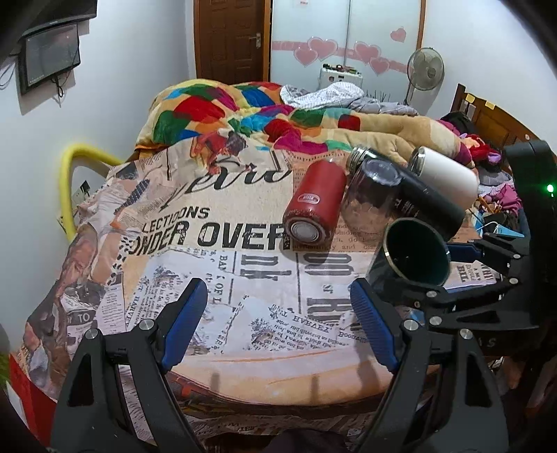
Roughly how far is the newspaper-print cloth @ column 279, row 354 from the red flask @ column 310, row 217 in the actual scene?
14.2 cm

Measure the width of the red flask from the image.
5.7 cm

Depth check: which is nearer the camera, the newspaper-print cloth @ column 279, row 354 or the red flask?
The newspaper-print cloth

